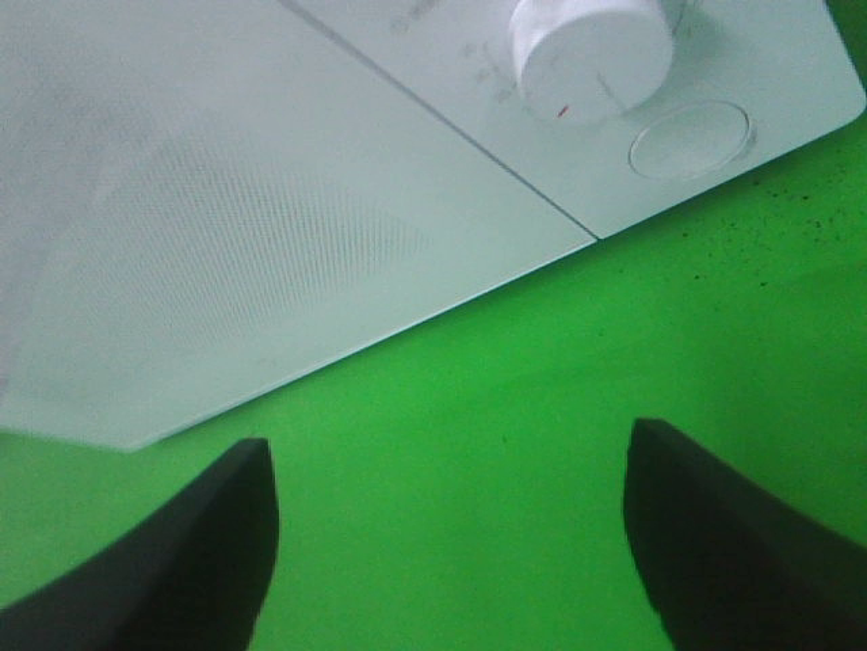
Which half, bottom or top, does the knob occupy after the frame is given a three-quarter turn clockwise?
top
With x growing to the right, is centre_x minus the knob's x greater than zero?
no
